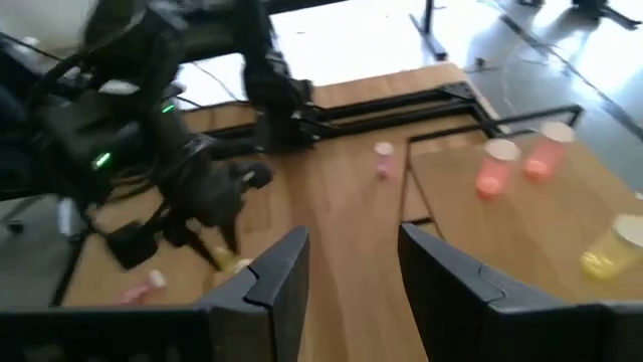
- camera depth of the surface at 218,156: 631 mm
- lens-to-surface at 292,270 distance: 73 mm
- the surface at 382,41 → the surface at 242,102 length: 2045 mm
